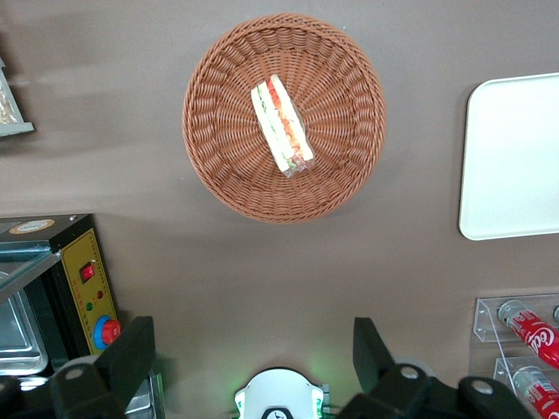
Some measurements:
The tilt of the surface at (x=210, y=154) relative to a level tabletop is 58°.
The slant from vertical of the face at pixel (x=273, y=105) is 45°.
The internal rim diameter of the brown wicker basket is 27.2 cm.
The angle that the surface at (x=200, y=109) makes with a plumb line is 30°.
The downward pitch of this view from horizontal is 71°.
